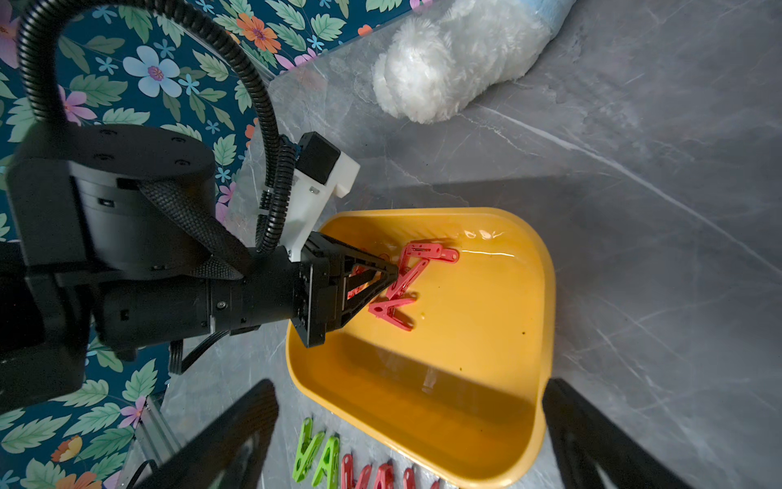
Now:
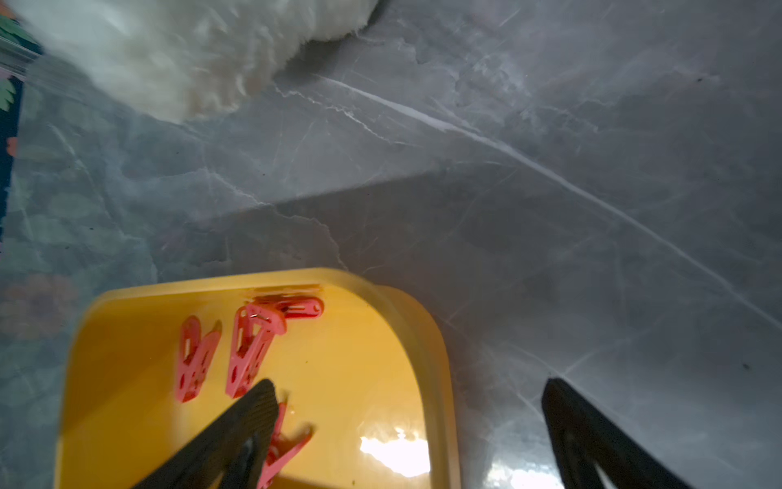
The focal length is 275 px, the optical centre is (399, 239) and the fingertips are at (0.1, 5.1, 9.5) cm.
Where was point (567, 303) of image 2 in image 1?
[649, 274]
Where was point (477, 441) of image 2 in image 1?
[561, 357]
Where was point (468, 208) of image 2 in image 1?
[580, 202]
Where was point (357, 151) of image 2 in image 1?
[499, 156]
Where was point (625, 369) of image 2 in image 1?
[690, 325]
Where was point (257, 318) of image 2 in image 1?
[414, 254]
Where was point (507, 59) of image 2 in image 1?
[627, 106]
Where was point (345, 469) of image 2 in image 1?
[455, 359]
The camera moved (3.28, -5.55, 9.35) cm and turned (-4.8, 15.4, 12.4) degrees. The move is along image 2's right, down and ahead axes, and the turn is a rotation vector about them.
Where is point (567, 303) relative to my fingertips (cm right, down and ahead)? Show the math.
Same point in image 1: (649, 274)
Lens distortion: small
Corrected for the turn = (649, 274) rotated by (4.8, -15.4, -12.4) degrees = (538, 209)
Disparity in y = 209 - 303 = -94 px
Pixels from centre = 209 - 239 = -30 px
Depth = (focal length * move down - pixels from centre * move ahead) / disparity = (275 * (-5.55) - (-30) * 9.35) / (-94) = (-1526.25 - (-280.5)) / (-94) = -1245.75 / (-94) = 13.3 cm
Right of the camera ≈ 8.1 cm
Down from the camera ≈ 2.9 cm
From the fingertips = (right, down, depth) - fingertips = (8.1, 2.9, 13.3) - (0.1, 5.1, 9.5) = (8.0, -2.2, 3.8) cm
Between the fingers? no
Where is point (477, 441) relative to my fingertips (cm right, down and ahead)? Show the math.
Same point in image 1: (561, 357)
Lens distortion: small
Corrected for the turn = (561, 357) rotated by (4.8, -15.4, -12.4) degrees = (486, 294)
Disparity in y = 294 - 441 = -147 px
Pixels from centre = 294 - 239 = 55 px
Depth = (focal length * move down - pixels from centre * move ahead) / disparity = (275 * (-5.55) - 55 * 9.35) / (-147) = (-1526.25 - 514.25) / (-147) = -2040.5 / (-147) = 13.9 cm
Right of the camera ≈ 3.9 cm
Down from the camera ≈ 9.6 cm
From the fingertips = (right, down, depth) - fingertips = (3.9, 9.6, 13.9) - (0.1, 5.1, 9.5) = (3.8, 4.5, 4.4) cm
Between the fingers? no
